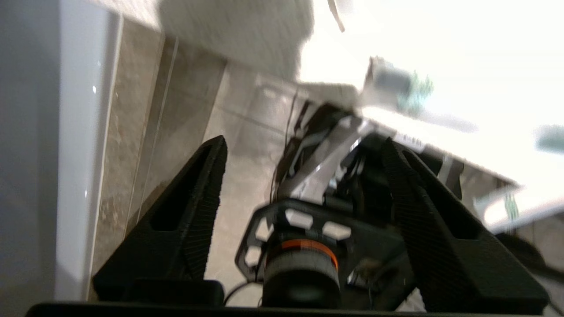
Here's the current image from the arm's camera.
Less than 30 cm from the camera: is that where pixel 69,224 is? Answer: nope
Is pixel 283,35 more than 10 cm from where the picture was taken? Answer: yep
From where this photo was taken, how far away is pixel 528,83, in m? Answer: 0.185
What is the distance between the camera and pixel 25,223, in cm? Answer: 61.4
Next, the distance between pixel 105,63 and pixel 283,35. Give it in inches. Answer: 14.9
